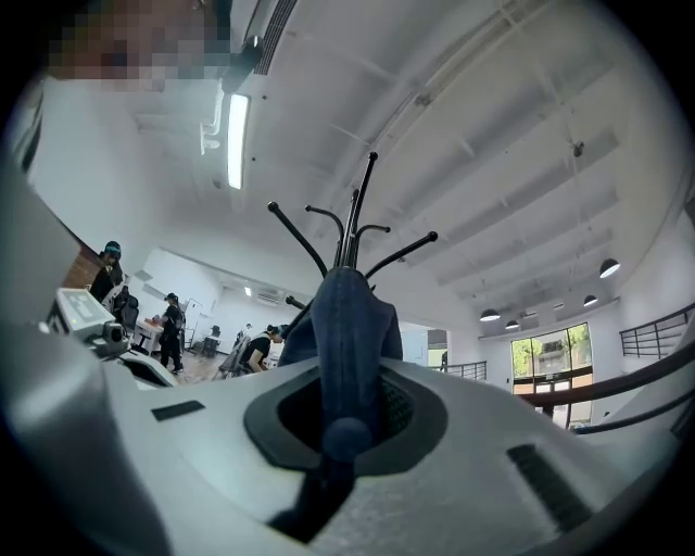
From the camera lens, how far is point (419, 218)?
294.1 centimetres

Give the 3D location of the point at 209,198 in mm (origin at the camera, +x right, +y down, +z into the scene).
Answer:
(-2759, -1503, 2487)

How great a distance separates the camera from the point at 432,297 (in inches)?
178.51

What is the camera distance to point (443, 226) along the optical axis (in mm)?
2991

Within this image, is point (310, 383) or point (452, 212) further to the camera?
point (452, 212)

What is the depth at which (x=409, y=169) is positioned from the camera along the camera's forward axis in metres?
2.153

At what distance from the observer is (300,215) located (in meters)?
3.062

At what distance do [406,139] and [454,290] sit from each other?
4.686m

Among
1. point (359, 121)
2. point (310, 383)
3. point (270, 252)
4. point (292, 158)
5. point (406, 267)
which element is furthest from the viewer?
point (406, 267)

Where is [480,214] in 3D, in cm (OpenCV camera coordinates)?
(250.5, -113.9, 253.5)

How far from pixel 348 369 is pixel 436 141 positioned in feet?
8.835

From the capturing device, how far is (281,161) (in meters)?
2.059

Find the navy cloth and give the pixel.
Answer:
(349, 315)

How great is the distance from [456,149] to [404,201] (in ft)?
3.949

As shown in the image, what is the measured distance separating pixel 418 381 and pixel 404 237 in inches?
144.45

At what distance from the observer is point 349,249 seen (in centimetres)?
37.6

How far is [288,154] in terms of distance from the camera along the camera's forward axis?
6.450 ft

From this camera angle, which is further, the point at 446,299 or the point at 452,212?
the point at 446,299
